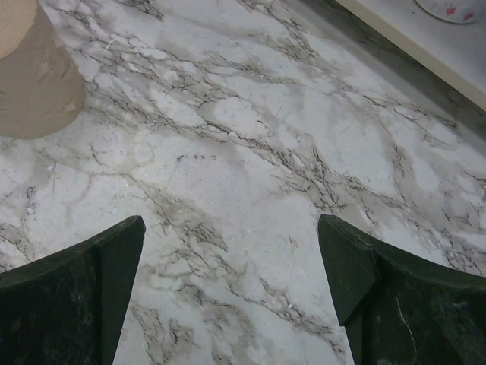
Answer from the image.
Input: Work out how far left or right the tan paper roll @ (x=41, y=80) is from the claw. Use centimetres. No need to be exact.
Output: left: 17 centimetres
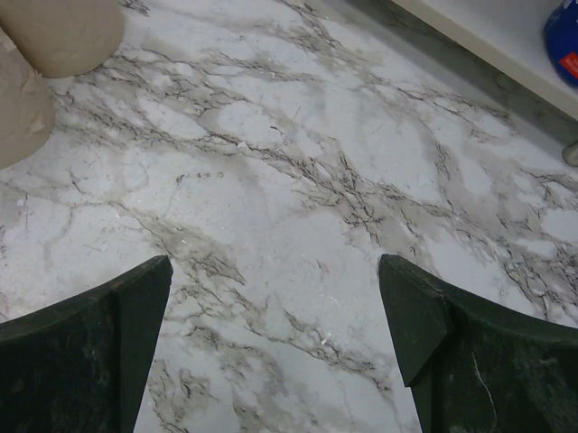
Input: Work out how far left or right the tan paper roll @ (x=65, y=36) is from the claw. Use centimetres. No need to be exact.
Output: left: 19 centimetres
